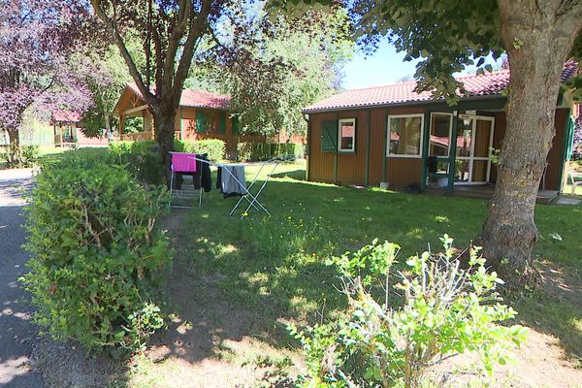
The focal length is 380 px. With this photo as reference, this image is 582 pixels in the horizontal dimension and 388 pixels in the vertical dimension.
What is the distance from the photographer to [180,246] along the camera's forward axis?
16.1 ft

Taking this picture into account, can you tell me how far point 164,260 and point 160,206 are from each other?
402 millimetres

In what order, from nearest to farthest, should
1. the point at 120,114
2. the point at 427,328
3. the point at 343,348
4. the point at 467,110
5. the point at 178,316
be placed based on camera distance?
the point at 427,328, the point at 343,348, the point at 178,316, the point at 467,110, the point at 120,114

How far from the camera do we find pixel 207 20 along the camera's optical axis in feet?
27.3

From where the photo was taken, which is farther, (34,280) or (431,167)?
(431,167)

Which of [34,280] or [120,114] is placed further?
[120,114]

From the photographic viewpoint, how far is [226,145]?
2619cm

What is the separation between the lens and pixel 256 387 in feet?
7.77

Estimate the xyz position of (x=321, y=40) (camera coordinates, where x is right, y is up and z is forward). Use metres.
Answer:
(0.87, 4.36, 10.82)

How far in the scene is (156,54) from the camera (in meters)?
8.81

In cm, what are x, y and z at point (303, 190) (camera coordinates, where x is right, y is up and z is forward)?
(33, 9, 1046)

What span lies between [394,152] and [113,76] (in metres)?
24.9

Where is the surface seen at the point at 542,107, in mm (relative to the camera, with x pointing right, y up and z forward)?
(2362, 815, 3580)

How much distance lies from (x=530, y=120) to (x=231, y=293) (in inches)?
128

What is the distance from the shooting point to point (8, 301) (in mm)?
3469

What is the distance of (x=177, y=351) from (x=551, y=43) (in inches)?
164

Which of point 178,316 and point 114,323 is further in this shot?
point 178,316

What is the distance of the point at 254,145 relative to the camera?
24.9m

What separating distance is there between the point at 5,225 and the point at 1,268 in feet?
7.75

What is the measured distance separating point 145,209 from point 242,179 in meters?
4.43

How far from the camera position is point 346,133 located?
12812 millimetres

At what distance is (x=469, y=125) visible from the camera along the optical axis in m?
11.2

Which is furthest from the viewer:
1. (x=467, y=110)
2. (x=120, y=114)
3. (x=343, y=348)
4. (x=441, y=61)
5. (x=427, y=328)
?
(x=120, y=114)
